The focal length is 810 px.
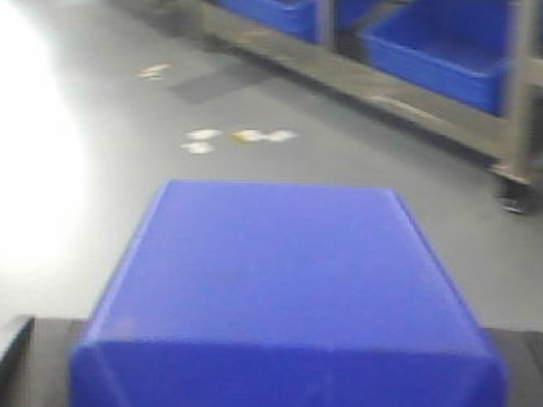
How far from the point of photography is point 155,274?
95 millimetres

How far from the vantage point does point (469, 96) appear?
194.9 centimetres

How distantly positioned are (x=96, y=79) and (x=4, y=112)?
0.335 metres

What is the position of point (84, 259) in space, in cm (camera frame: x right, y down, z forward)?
(-42.5, 12.8, 185.3)

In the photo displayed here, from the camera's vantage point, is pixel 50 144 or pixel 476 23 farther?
pixel 50 144

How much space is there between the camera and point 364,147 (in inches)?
88.39

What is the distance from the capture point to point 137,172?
217.9 cm

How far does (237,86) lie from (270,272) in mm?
2546

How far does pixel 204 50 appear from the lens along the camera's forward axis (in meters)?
2.883

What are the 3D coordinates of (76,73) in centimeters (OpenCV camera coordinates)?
(-66.5, -44.4, 277.6)

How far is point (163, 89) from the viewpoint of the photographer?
2613 millimetres

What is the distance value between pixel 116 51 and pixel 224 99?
60.5 centimetres

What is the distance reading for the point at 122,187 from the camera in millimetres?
2113

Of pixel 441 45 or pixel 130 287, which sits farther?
pixel 441 45

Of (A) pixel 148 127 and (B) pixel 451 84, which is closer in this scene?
(B) pixel 451 84

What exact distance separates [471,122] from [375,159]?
294mm

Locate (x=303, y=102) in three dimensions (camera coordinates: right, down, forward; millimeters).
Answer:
(99, -307, 2495)

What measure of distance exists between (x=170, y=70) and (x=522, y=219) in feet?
4.402

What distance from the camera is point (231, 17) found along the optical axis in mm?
2638

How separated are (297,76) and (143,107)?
0.503m

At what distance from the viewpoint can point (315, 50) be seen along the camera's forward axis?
7.741 ft

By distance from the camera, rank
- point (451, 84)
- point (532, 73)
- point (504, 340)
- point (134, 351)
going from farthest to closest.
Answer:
point (451, 84) → point (532, 73) → point (504, 340) → point (134, 351)

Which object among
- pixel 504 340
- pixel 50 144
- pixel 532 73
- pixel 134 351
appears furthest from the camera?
pixel 50 144
